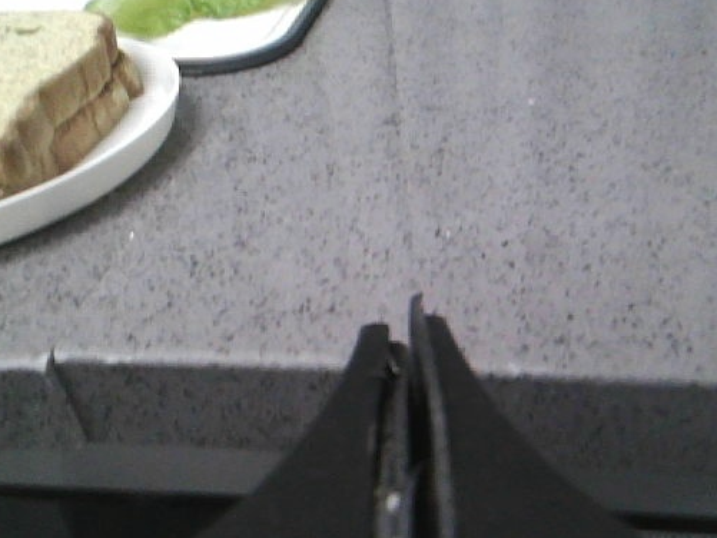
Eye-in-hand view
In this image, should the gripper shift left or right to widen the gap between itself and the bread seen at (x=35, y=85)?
right

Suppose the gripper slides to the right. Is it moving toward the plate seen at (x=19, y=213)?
nope

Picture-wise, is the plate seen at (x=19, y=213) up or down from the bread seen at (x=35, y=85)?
down

